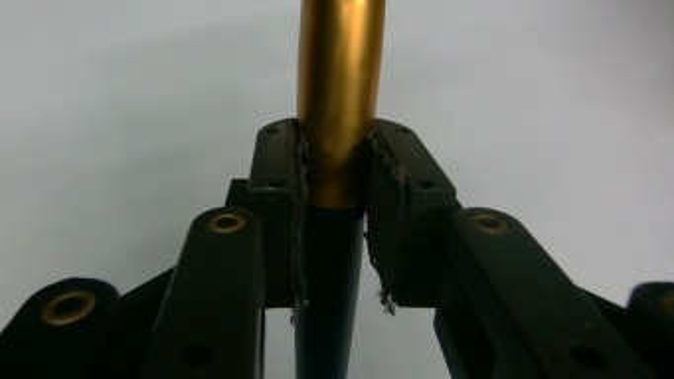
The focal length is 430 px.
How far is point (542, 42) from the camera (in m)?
0.231
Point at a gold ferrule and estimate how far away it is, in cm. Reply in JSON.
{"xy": [342, 18], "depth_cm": 7.6}
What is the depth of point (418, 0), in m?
0.240
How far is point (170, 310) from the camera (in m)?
0.054
